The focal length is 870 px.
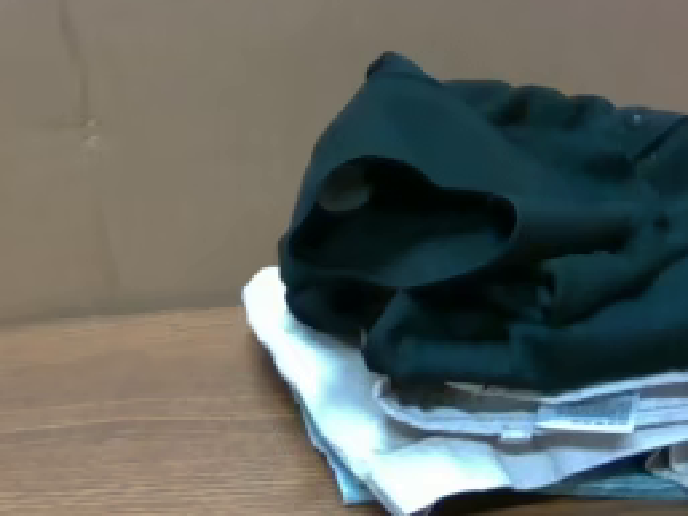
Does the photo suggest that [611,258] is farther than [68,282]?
No

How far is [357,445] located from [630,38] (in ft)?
1.15

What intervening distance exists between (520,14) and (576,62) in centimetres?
5.0

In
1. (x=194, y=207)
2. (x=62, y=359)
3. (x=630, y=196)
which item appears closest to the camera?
(x=630, y=196)

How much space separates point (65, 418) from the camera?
0.49 metres

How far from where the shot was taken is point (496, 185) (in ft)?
1.28

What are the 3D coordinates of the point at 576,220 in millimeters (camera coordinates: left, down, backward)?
(-90, -14, -373)

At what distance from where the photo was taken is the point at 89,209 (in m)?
0.60

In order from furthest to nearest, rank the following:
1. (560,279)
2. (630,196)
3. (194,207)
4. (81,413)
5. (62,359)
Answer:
(194,207), (62,359), (81,413), (630,196), (560,279)

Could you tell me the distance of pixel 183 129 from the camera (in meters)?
0.58

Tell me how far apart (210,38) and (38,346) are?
0.24 m

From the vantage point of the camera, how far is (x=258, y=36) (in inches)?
22.28

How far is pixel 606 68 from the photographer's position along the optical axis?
0.61 meters

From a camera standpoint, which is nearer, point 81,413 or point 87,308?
point 81,413

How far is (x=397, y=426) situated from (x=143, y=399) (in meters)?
0.19

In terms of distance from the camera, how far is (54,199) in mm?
590

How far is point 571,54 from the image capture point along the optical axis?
1.974 ft

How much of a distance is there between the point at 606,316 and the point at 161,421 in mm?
249

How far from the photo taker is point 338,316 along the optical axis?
16.46 inches

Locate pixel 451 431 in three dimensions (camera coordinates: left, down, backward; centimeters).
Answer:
(-4.3, 7.3, -37.4)

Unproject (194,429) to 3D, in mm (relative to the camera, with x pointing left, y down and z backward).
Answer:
(84, 96, -474)

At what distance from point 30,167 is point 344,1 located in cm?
23.2

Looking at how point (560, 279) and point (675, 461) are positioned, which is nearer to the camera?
point (560, 279)
